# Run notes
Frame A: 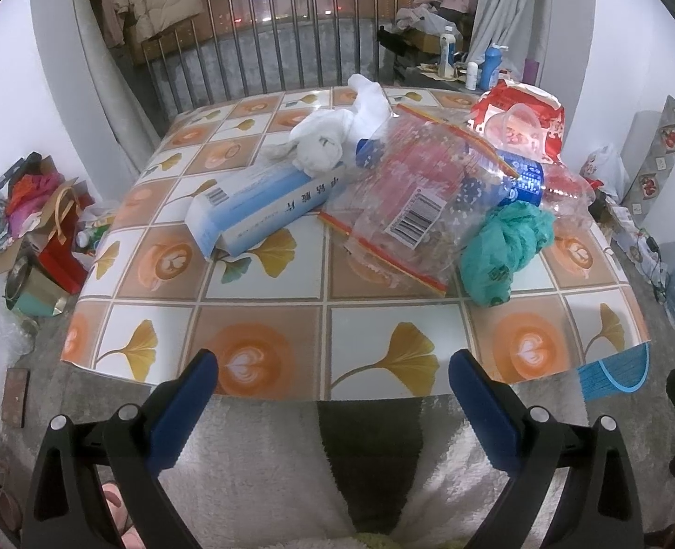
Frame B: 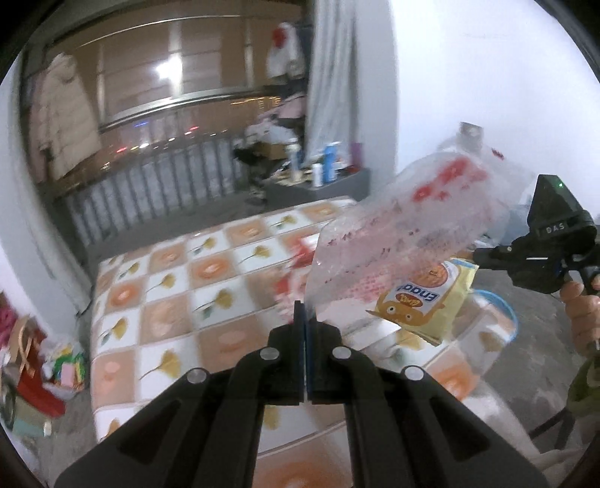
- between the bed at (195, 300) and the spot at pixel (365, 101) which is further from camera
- The spot at pixel (365, 101).
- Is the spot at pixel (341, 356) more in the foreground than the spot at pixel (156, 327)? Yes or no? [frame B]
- Yes.
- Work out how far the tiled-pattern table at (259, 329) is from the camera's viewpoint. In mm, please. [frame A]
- 192 mm.
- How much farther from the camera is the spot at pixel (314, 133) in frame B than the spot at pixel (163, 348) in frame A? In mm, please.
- 1145 mm.
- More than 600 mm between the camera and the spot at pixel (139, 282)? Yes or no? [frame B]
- No.
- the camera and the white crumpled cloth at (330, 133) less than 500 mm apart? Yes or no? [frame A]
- Yes.
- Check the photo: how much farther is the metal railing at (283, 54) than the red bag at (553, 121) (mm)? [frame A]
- 1449 mm.
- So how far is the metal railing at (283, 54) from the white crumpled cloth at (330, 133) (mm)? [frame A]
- 2215 mm.
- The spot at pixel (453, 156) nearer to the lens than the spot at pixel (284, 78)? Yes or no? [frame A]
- Yes.
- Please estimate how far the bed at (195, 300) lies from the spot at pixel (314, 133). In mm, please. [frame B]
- 1311 mm.
